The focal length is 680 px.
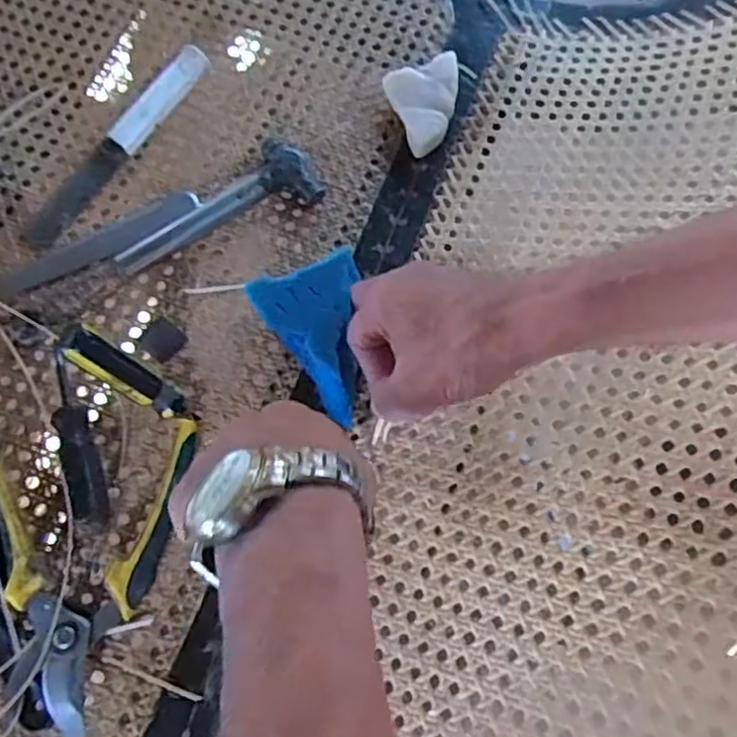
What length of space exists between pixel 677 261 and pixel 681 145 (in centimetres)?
20.0

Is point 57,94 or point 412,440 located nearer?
point 412,440

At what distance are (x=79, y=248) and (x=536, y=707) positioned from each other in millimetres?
413

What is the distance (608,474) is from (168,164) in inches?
14.86

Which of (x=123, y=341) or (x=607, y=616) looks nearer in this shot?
(x=607, y=616)

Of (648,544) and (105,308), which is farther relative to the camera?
(105,308)

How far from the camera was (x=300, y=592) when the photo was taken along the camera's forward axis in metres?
0.227

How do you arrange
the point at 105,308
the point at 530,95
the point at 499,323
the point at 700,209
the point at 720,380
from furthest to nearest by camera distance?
1. the point at 530,95
2. the point at 105,308
3. the point at 700,209
4. the point at 720,380
5. the point at 499,323

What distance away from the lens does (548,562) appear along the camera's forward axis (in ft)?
1.197

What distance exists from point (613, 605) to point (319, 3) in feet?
1.624

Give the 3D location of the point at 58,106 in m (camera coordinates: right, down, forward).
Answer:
(-0.236, -0.200, 0.519)

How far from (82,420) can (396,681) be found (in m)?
0.247

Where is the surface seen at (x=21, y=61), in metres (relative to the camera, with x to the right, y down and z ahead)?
(-0.269, -0.238, 0.527)

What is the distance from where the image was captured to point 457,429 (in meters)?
0.419

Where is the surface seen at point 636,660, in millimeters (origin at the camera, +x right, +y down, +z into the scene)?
(128, 140, 326)

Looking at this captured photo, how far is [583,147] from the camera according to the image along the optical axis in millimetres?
478

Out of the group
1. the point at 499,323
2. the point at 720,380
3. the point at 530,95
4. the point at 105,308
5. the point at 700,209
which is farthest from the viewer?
the point at 530,95

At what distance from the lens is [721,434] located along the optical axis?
0.355 metres

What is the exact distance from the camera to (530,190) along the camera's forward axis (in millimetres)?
480

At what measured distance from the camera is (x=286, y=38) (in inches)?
21.49

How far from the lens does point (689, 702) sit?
310 millimetres

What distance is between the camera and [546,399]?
1.336 ft

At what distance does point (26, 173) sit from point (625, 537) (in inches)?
18.57
